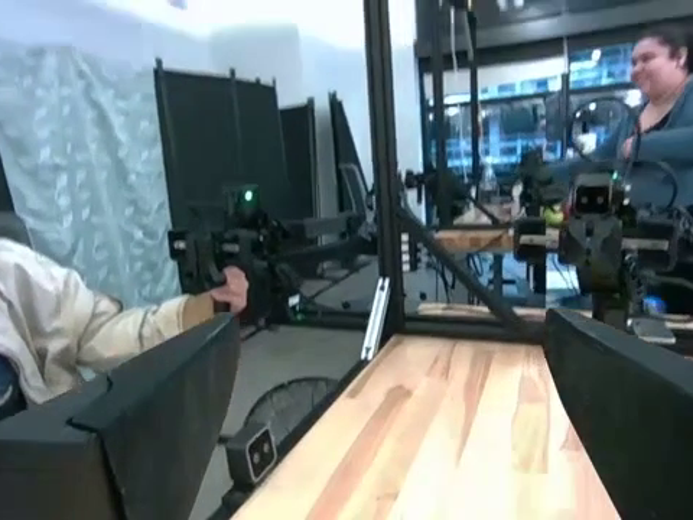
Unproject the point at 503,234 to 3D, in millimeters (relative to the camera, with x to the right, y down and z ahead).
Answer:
(598, -97, 1770)

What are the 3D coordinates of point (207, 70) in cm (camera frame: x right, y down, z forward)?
(-90.9, -124.5, 308.0)

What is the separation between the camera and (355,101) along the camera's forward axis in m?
4.114

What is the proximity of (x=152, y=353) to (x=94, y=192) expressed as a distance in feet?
8.341

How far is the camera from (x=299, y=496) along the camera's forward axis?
0.465m

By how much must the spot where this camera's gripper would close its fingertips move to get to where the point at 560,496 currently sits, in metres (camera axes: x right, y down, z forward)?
(0.188, 0.204, 0.324)

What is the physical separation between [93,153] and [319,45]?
2.204 m

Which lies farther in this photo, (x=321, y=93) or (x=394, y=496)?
(x=321, y=93)

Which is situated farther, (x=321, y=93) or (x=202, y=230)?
(x=321, y=93)

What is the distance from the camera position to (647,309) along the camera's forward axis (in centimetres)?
79.5

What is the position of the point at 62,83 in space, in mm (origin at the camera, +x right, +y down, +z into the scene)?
(-1302, -813, 2168)

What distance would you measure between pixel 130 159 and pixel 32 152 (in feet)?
1.645

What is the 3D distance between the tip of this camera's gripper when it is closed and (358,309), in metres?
0.870

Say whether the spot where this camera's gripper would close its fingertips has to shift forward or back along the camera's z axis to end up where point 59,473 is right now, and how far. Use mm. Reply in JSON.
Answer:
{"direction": "back", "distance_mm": 57}

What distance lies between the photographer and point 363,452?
0.527 meters

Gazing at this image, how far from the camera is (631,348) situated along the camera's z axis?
8.2 centimetres

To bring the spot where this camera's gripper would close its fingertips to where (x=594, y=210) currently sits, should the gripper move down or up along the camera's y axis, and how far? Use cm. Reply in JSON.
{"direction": "up", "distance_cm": 8.2}

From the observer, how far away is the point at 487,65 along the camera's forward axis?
395.4 cm

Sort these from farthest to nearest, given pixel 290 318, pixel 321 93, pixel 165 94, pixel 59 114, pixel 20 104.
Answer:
pixel 321 93 → pixel 165 94 → pixel 59 114 → pixel 20 104 → pixel 290 318

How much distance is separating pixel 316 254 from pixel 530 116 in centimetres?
356.2

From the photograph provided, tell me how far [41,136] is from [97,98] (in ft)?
1.195

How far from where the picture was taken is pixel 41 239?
6.814 feet

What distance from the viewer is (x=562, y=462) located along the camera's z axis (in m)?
0.478

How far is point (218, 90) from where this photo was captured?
10.011 feet

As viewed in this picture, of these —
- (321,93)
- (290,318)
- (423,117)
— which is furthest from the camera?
(321,93)

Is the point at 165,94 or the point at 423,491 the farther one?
the point at 165,94

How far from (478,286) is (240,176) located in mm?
2713
